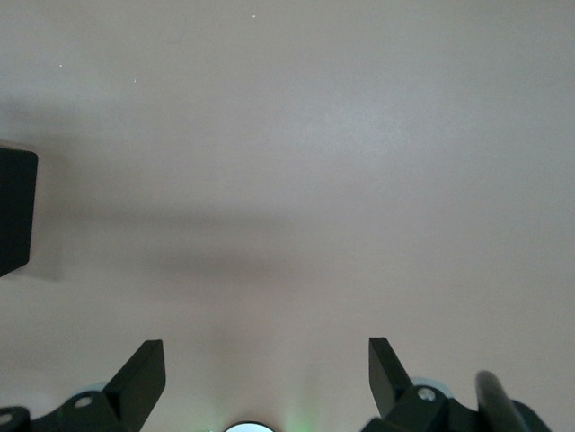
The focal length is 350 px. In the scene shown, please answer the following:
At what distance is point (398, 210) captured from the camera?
2.104 ft

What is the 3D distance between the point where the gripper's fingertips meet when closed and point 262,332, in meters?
0.551

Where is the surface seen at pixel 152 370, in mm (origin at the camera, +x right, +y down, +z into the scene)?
(-54, 61, 137)

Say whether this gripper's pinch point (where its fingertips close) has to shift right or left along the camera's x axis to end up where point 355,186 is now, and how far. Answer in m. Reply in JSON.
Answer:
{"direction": "right", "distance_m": 0.131}

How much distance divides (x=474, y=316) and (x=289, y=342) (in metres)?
0.362

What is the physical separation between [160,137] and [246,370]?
485 millimetres

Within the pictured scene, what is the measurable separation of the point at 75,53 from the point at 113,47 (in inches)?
2.80

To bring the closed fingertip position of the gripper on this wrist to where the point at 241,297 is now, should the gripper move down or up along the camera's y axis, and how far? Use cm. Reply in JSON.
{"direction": "down", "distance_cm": 9.6}

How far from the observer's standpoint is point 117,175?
2.139 feet

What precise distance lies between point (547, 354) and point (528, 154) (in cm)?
39.0

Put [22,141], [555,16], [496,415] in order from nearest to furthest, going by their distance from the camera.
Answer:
[496,415], [555,16], [22,141]

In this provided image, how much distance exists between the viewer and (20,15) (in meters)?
0.616

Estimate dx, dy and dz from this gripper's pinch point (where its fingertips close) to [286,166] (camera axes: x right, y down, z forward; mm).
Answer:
(4, -152, 474)

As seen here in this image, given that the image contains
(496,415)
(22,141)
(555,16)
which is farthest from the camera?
(22,141)

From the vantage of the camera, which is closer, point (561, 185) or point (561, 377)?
point (561, 185)

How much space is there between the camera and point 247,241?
661mm

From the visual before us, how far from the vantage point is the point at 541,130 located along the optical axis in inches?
24.03

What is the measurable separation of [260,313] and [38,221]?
0.469 m

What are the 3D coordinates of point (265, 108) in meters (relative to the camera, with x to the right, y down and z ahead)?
(-0.044, -0.195, 0.623)

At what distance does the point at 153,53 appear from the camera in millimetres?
617

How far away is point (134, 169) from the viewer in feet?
2.130

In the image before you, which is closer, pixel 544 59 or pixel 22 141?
pixel 544 59

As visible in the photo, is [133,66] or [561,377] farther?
[561,377]

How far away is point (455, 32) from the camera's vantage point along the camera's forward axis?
59.2cm

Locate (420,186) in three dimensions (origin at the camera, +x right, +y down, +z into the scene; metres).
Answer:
(0.238, -0.056, 0.633)

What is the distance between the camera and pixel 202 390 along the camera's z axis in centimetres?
71.1

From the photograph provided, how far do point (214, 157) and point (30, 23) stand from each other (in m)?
0.402
